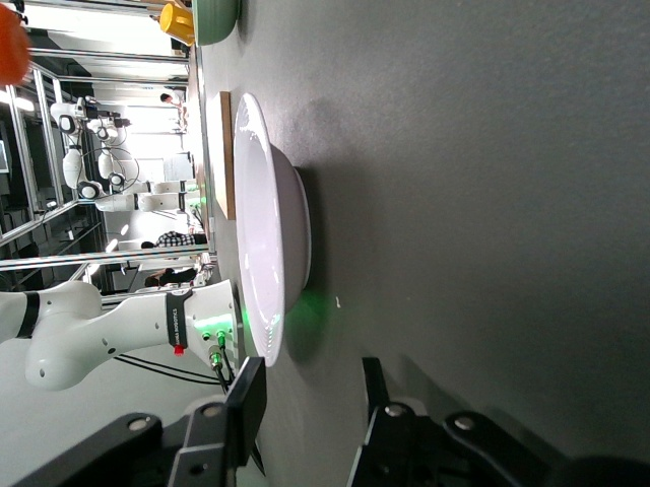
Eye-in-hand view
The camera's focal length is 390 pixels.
Compute the norm of the vector from the spot at (312, 143) to the spot at (380, 227). (in cm) Answer in a sentence.
Between the spot at (312, 143) and the spot at (380, 227), the distance is 10.9 centimetres.
Compute the norm of the vector from the spot at (312, 72) to the spot at (337, 242). (in cm) Answer in a sentence.
Between the spot at (312, 72) and the spot at (337, 242), the distance is 11.4 centimetres.
Compute the norm of the vector from the spot at (398, 109) to the spot at (577, 189). (in cm) Answer in a sentence.
Between the spot at (398, 109) and the spot at (577, 189), the distance is 8.6 centimetres.
Depth of the spot at (337, 242) from the viewer in cm? Answer in a sentence.
The spot at (337, 242) is at a depth of 23.6 centimetres.
Say whether the spot at (380, 227) sits closer to the lens than the spot at (577, 189) does.
no
